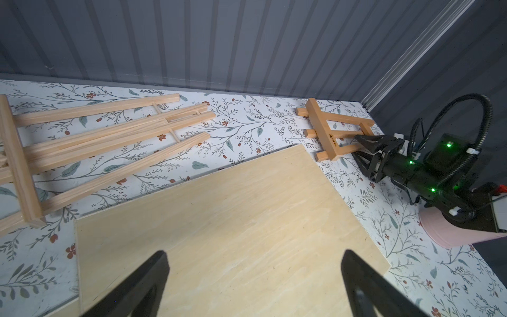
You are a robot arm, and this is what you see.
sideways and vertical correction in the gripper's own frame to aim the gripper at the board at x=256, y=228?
Right: 0.005 m; down: 0.160 m

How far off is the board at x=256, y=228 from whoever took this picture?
0.317 m

